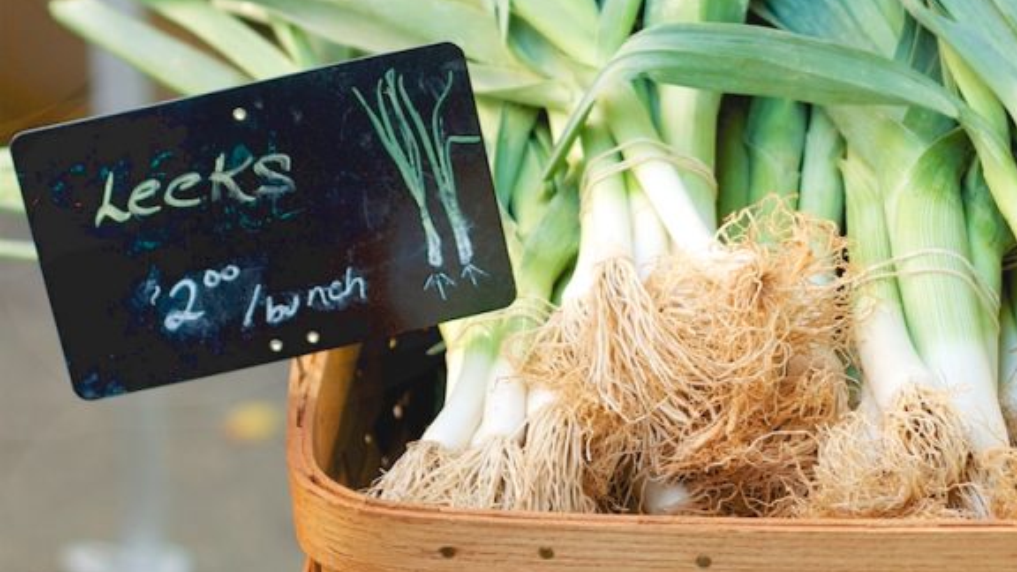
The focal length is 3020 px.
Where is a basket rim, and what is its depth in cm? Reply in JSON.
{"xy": [758, 528], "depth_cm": 110.4}
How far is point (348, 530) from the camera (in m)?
1.11
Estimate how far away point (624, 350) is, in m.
1.21
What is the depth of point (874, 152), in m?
1.32
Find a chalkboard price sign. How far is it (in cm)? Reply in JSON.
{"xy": [265, 221], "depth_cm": 118.1}
